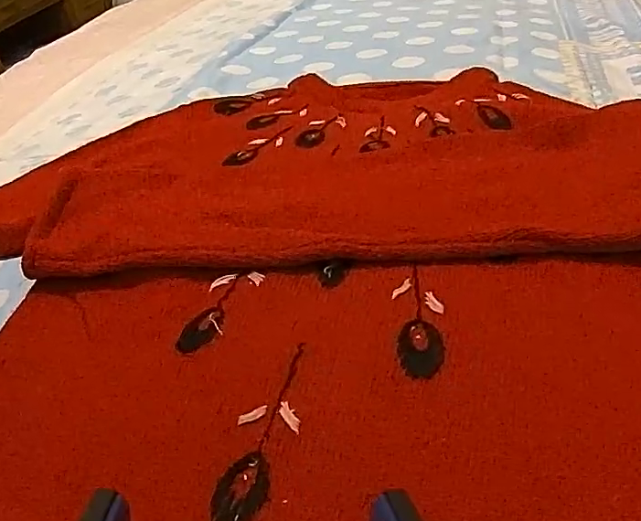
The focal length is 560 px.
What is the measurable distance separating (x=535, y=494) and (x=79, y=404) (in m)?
0.188

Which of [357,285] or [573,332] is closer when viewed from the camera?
[573,332]

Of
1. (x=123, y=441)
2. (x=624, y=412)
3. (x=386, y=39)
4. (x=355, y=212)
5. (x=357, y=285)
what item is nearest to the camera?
(x=624, y=412)

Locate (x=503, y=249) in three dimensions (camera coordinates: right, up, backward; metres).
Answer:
(0.086, 0.007, -0.256)

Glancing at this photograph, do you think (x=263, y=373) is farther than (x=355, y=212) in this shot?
No

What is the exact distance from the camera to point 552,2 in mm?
694

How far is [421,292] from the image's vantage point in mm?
247

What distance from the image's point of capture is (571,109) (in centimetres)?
37.4

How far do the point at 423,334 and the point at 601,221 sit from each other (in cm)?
11.7

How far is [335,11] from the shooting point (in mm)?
743

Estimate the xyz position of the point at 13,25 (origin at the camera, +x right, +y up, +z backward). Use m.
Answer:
(-1.166, 1.001, -1.872)

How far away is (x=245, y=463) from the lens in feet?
0.625

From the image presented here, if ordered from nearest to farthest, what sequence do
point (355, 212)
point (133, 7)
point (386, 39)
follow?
1. point (355, 212)
2. point (386, 39)
3. point (133, 7)

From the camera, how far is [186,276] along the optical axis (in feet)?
0.925

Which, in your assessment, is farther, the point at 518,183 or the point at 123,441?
the point at 518,183

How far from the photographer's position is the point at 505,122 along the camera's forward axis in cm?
37.2

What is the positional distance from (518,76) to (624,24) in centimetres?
30.2

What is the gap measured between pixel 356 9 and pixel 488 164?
50.5 centimetres

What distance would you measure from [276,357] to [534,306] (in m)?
0.112

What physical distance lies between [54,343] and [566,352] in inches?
9.35

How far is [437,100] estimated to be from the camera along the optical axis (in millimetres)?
415

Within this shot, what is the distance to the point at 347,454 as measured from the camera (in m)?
0.187

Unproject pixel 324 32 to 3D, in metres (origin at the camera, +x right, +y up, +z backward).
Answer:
(0.011, 0.282, -0.654)
